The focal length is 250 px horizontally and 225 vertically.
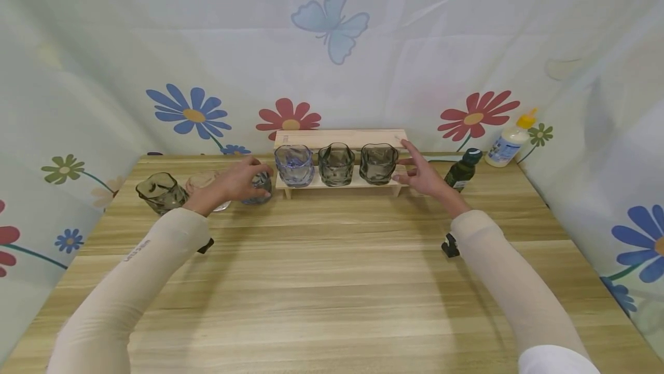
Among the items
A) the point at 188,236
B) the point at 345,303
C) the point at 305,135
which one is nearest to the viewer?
the point at 188,236

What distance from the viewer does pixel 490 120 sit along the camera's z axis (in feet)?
1.953

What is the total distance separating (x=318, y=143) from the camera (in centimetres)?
56.1

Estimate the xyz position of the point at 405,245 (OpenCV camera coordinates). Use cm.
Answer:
(13.7, 13.0, 51.8)

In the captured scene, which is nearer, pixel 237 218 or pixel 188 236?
pixel 188 236

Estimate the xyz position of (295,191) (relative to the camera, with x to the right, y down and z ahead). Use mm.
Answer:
(-99, 8, 602)

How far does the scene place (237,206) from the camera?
57.3 cm

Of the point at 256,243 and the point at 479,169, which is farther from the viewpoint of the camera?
the point at 479,169

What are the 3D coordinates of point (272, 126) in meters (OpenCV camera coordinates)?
(-0.152, -0.158, 0.589)

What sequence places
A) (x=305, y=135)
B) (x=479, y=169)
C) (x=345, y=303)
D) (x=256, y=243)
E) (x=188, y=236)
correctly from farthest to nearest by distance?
(x=479, y=169)
(x=305, y=135)
(x=256, y=243)
(x=345, y=303)
(x=188, y=236)

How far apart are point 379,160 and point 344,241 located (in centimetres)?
21.3

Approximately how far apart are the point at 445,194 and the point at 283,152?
13.25 inches

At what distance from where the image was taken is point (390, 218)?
1.845 feet

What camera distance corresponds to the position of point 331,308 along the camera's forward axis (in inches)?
17.16

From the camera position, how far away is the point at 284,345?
399 mm

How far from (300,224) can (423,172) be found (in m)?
0.281

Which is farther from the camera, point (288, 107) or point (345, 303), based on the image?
point (288, 107)

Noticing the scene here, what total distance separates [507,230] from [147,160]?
0.909 meters

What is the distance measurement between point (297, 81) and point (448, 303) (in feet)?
1.755

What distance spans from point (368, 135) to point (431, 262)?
32.8 cm

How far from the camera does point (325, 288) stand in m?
0.456

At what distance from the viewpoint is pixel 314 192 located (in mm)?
604

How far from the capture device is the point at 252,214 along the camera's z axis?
0.559 m
